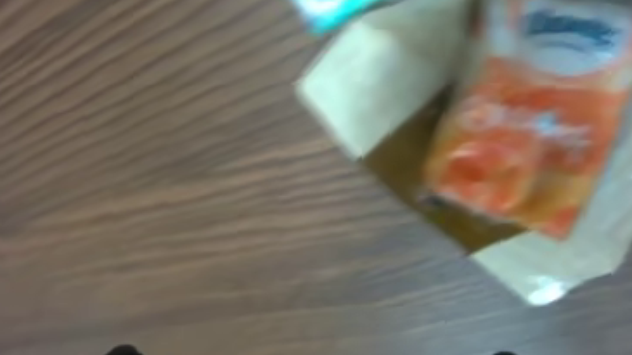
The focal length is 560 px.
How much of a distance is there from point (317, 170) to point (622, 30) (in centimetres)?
14.4

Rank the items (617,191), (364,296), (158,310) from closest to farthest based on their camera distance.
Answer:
(617,191), (364,296), (158,310)

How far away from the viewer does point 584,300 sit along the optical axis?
0.261m

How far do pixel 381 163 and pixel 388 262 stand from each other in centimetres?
5.9

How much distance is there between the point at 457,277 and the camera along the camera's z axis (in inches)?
10.77

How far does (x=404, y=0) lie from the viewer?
0.229 m

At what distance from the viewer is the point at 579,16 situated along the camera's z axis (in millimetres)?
179

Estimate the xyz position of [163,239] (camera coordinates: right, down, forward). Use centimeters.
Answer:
(-8.3, 3.4, 31.1)

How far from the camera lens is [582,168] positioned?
0.619 feet

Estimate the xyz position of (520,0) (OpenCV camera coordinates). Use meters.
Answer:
(0.071, -0.061, 0.191)

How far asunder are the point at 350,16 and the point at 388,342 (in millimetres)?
172

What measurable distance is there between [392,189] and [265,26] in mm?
93

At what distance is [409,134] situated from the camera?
23.3cm

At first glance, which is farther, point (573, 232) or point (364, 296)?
point (364, 296)

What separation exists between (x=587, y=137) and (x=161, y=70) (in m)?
0.192

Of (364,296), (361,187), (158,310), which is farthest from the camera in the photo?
(158,310)

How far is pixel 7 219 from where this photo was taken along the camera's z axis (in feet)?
1.099

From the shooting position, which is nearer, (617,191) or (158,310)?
(617,191)

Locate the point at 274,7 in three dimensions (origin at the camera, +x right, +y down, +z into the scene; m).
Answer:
(-0.018, -0.075, 0.248)

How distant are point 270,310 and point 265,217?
0.057m

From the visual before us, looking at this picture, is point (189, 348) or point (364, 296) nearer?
point (364, 296)

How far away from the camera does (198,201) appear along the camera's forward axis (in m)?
0.296

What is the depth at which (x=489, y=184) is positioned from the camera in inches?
7.76
